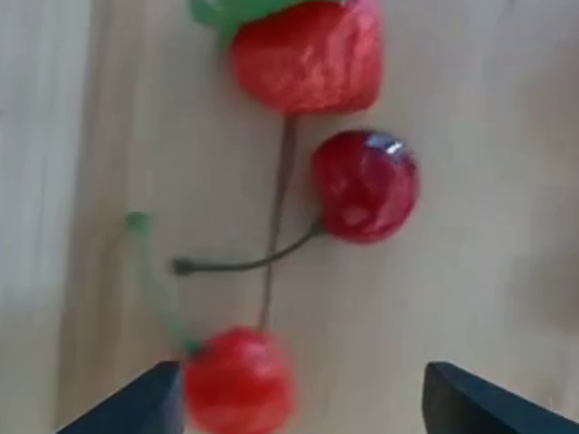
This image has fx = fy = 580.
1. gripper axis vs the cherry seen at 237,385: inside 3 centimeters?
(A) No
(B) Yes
B
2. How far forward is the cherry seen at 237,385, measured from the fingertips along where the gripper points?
1.3 centimeters.
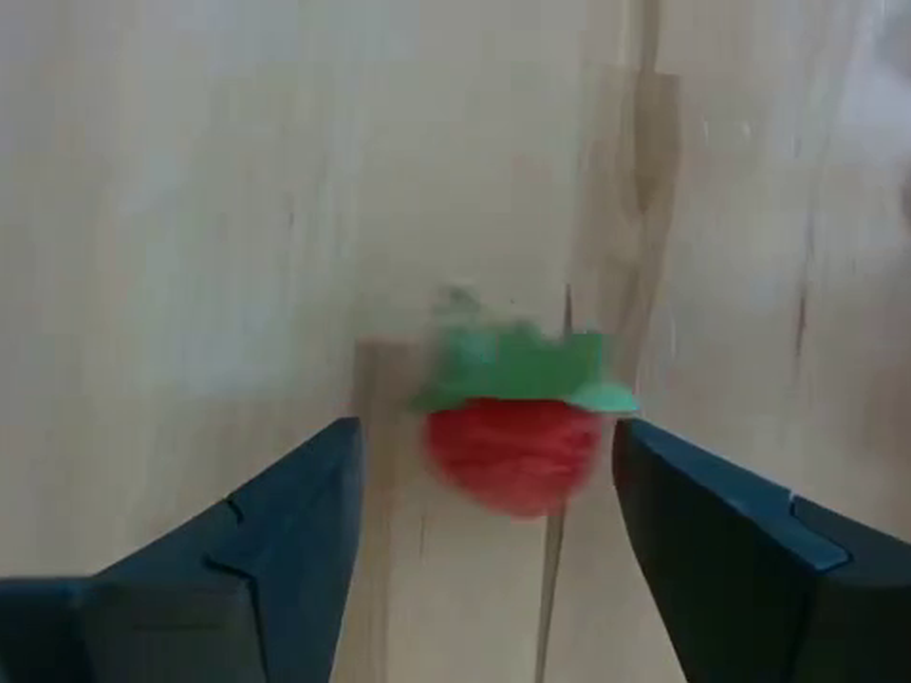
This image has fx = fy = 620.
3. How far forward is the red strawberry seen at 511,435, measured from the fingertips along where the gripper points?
0.9 centimeters.
